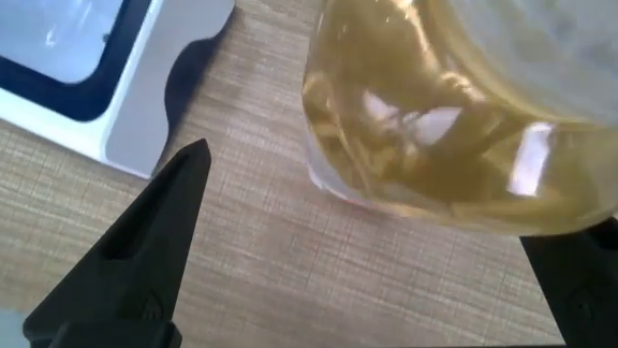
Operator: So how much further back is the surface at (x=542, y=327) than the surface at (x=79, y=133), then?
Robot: 38 mm
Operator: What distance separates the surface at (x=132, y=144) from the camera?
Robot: 142 mm
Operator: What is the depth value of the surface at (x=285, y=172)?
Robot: 173 mm
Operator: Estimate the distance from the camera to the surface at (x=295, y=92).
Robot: 178 mm
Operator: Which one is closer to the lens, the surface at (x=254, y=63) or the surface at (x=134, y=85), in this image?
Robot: the surface at (x=134, y=85)
